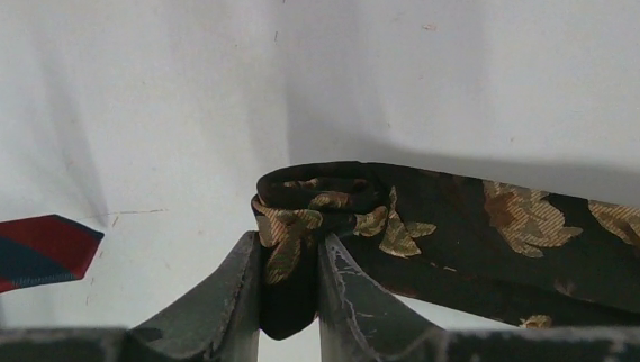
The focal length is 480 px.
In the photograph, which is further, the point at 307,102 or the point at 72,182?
the point at 72,182

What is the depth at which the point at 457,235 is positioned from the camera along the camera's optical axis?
6.57 inches

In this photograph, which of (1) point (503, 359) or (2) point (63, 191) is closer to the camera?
(1) point (503, 359)

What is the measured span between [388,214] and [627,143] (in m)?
0.080

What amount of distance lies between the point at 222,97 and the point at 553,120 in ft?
0.415

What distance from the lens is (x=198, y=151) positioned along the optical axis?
0.209 metres

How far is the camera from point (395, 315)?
0.274ft

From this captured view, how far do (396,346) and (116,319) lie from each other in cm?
20.3

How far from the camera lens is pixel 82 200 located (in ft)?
0.758

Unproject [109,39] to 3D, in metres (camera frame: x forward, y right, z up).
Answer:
(0.218, -0.097, 0.065)

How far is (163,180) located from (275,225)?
0.103 m

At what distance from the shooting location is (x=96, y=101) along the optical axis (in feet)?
0.732

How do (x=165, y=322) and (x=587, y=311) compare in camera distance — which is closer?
(x=165, y=322)

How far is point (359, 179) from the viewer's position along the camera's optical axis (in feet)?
0.549

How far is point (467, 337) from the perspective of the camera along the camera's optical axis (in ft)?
0.113

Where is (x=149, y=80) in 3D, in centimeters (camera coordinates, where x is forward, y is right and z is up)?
(21.3, -7.7, 4.5)

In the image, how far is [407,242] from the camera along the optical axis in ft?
0.564

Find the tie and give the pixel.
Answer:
[538,243]
